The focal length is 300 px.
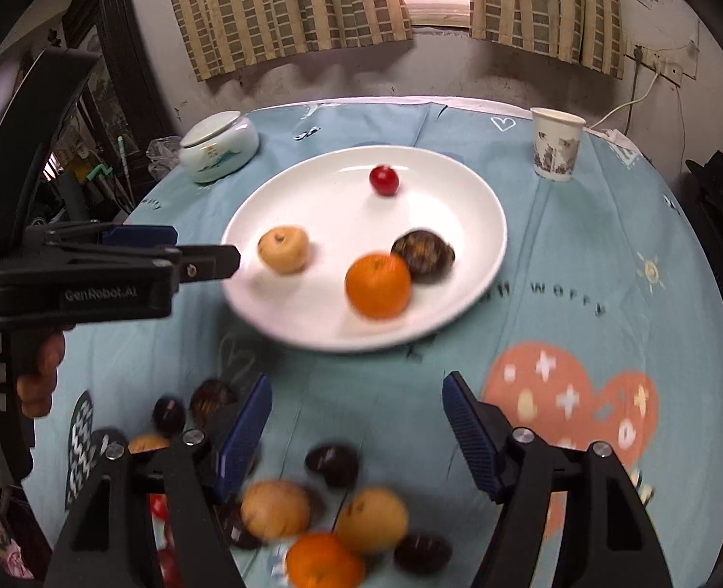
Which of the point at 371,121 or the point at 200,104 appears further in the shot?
the point at 200,104

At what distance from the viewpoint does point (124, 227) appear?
0.147 meters

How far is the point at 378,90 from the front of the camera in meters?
0.868

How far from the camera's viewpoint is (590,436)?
137mm

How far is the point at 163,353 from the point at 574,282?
375 millimetres

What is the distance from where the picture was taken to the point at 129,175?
1198mm

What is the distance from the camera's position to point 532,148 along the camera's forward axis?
32.7 centimetres

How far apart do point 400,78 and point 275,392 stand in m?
1.029

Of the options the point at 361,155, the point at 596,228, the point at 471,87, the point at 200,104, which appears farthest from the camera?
the point at 200,104

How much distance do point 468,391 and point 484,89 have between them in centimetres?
102.4

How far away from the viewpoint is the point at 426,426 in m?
0.168

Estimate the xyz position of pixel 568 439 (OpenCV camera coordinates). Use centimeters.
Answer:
(13.6, 9.4, 14.1)

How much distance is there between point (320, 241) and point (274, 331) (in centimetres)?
11.3

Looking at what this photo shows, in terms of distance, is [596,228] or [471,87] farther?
[471,87]

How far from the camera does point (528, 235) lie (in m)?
0.244

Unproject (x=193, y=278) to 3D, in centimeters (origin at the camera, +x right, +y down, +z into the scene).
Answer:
(-7.9, -0.8, 12.3)

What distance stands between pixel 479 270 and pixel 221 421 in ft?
0.621

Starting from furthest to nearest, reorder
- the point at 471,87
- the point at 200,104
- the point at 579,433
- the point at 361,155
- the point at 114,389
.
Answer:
the point at 200,104 > the point at 471,87 > the point at 361,155 > the point at 114,389 > the point at 579,433

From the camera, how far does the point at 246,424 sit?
0.086 m

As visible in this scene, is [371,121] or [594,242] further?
[371,121]

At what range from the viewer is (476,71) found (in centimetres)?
69.9

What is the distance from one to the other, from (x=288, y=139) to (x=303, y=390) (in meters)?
0.412

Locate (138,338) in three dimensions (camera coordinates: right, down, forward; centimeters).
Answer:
(-23.4, 4.6, 24.5)
